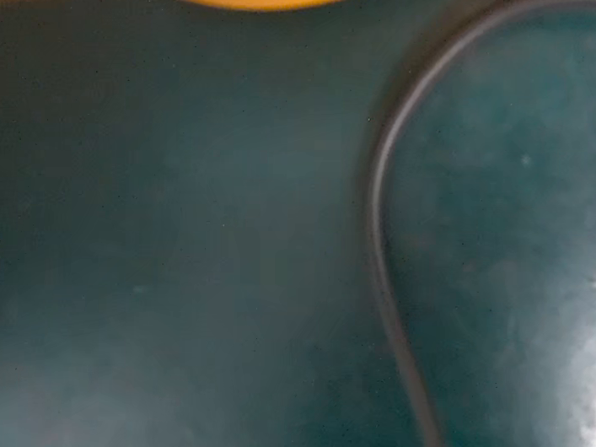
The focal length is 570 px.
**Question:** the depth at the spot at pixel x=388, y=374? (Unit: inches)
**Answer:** About 3.6 in.

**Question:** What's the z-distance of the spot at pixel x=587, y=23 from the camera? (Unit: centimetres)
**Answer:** It's about 7.8 cm away.

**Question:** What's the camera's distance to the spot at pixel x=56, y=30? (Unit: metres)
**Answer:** Somewhere near 0.099 m.

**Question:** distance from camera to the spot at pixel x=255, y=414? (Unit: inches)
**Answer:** About 3.9 in from the camera.

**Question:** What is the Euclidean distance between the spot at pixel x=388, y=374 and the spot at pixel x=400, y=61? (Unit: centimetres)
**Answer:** Best guess: 4.7 cm.

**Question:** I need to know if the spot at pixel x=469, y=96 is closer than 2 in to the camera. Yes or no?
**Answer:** no

